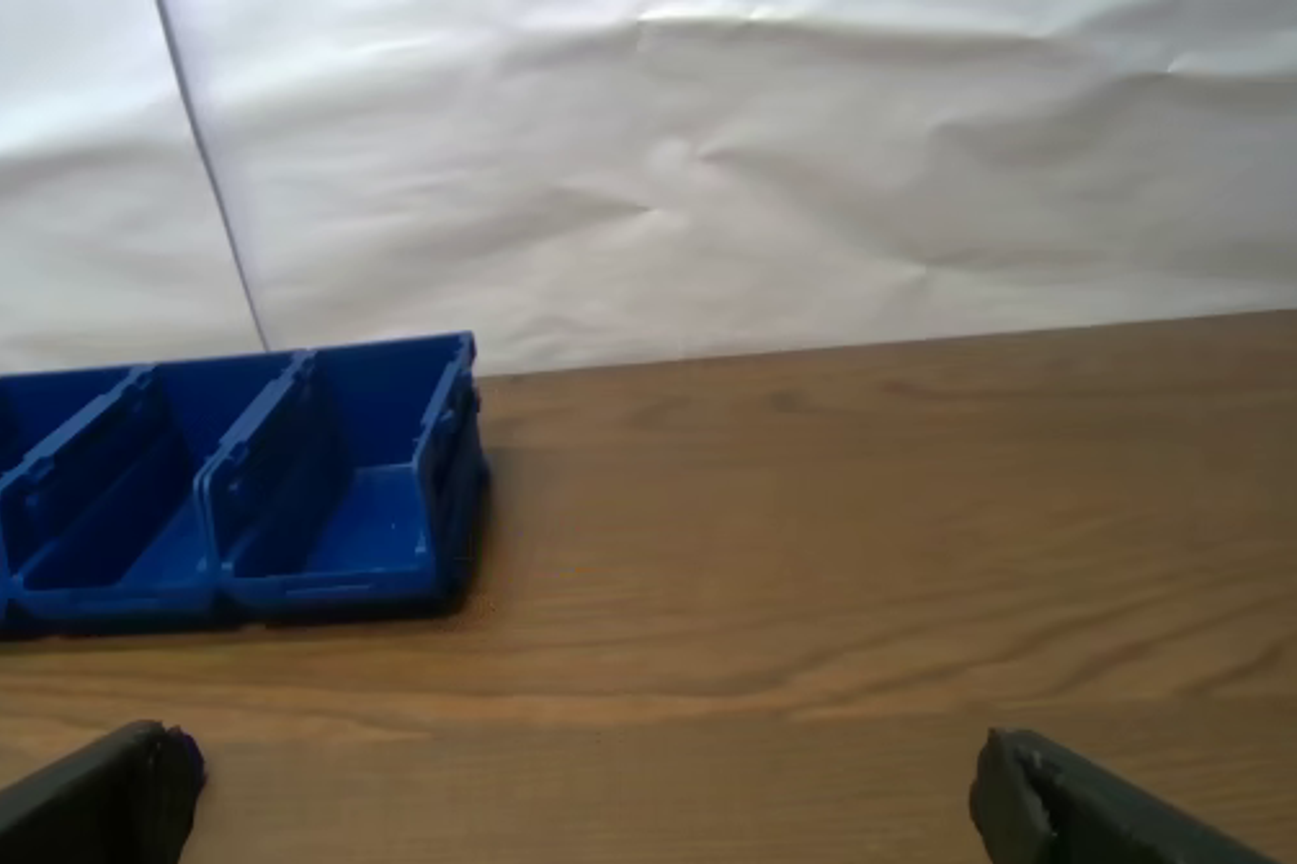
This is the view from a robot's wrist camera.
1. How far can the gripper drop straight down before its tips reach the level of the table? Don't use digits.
seventeen centimetres
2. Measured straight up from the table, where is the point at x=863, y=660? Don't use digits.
zero centimetres
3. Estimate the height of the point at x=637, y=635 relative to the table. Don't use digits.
zero centimetres
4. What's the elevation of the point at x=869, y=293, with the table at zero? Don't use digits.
four centimetres
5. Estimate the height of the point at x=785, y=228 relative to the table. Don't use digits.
nine centimetres
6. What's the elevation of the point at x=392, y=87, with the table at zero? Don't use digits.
twenty centimetres
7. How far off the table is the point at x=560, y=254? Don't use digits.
nine centimetres
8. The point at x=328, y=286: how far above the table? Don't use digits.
eight centimetres
